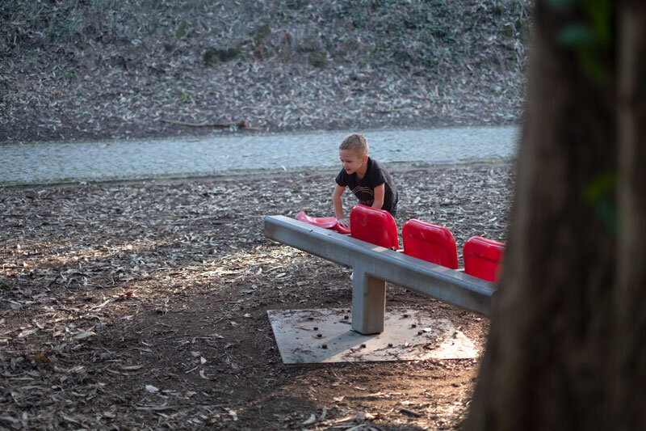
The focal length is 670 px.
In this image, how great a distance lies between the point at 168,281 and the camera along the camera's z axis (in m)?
5.32

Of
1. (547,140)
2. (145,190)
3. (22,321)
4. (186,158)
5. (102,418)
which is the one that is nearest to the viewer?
(547,140)

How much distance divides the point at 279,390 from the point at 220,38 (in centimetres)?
1294

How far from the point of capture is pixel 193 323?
450cm

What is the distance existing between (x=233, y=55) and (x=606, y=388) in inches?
563

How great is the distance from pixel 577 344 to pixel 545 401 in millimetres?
156

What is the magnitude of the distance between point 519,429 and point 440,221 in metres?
5.47

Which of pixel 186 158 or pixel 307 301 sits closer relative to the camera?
pixel 307 301

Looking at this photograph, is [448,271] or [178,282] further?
[178,282]

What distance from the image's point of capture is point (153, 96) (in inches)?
532

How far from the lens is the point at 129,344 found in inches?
163

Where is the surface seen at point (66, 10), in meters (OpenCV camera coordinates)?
(-5.89, -4.70, 15.50)

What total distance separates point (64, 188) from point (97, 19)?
27.3 ft

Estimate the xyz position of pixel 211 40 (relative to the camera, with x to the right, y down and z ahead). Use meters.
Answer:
(-2.54, -3.97, 15.29)

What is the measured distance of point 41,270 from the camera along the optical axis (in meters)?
5.46

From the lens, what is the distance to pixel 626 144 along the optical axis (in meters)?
1.32

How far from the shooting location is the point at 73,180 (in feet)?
28.8

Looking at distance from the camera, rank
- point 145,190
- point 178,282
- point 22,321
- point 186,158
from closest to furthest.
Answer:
point 22,321, point 178,282, point 145,190, point 186,158

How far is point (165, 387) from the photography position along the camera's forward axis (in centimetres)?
358

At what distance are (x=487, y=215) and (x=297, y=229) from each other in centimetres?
335

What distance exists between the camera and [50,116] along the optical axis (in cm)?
1252

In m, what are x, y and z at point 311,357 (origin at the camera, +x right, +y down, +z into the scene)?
(-0.07, 0.83, 3.94)

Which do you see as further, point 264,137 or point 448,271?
point 264,137
